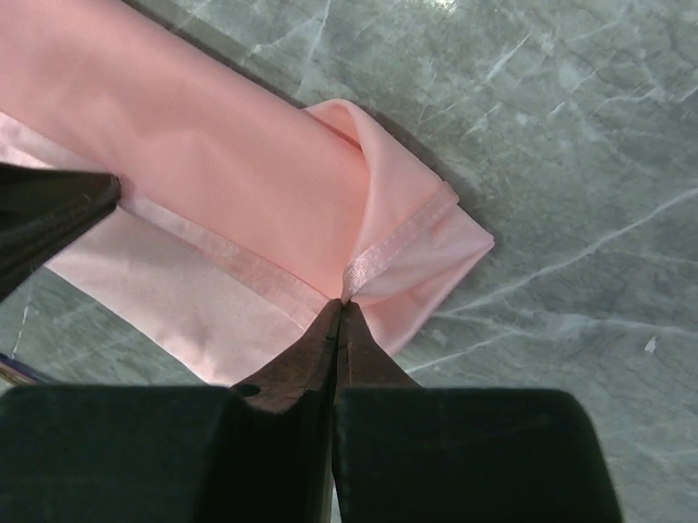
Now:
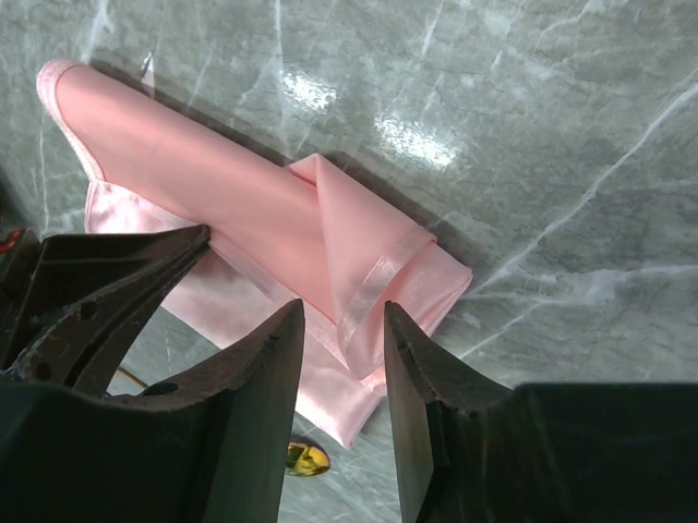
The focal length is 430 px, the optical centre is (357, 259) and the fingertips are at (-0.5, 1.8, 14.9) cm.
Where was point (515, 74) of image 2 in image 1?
[567, 128]
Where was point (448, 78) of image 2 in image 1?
[503, 110]
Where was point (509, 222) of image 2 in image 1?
[511, 257]
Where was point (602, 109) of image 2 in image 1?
[628, 182]
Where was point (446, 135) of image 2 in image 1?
[481, 162]
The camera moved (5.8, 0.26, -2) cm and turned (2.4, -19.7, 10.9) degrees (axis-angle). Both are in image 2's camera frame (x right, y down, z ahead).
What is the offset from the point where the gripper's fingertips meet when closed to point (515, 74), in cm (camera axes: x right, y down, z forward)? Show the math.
Same point in image 1: (567, 128)
Lens distortion: small
Without the rotation = (567, 128) rotated by (-2.4, 19.7, -10.9) degrees = (752, 53)
Disparity in x = 752 - 515 = 237 px
Pixels from centre = 752 - 357 = 395 px
Depth = (focal length * move right - pixels from centre * move ahead) / disparity = (430 * 5.8 - 395 * (-2)) / 237 = (2494 - (-790)) / 237 = 3284 / 237 = 13.9 cm
Right of the camera = (x - centre x) * depth / focal length = (515 - 357) * 13.9 / 430 = 5.1 cm
Down from the camera = (y - centre y) * depth / focal length = (74 - 259) * 13.9 / 430 = -6.0 cm
Offset = (right, down, depth) - fingertips = (5.1, -6.0, 13.9) - (-0.5, 1.8, 14.9) = (5.6, -7.8, -1.0) cm
Would closing now pinch that exact spot? no
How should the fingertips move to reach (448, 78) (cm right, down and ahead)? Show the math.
Same point in image 1: (503, 110)
Lens distortion: small
Without the rotation = (503, 110) rotated by (-2.4, 19.7, -10.9) degrees = (655, 59)
Disparity in x = 655 - 448 = 207 px
Pixels from centre = 655 - 357 = 298 px
Depth = (focal length * move right - pixels from centre * move ahead) / disparity = (430 * 5.8 - 298 * (-2)) / 207 = (2494 - (-596)) / 207 = 3090 / 207 = 14.9 cm
Right of the camera = (x - centre x) * depth / focal length = (448 - 357) * 14.9 / 430 = 3.2 cm
Down from the camera = (y - centre y) * depth / focal length = (78 - 259) * 14.9 / 430 = -6.3 cm
Offset = (right, down, depth) - fingertips = (3.2, -6.3, 14.9) - (-0.5, 1.8, 14.9) = (3.7, -8.1, 0.0) cm
Would closing now pinch that exact spot? no
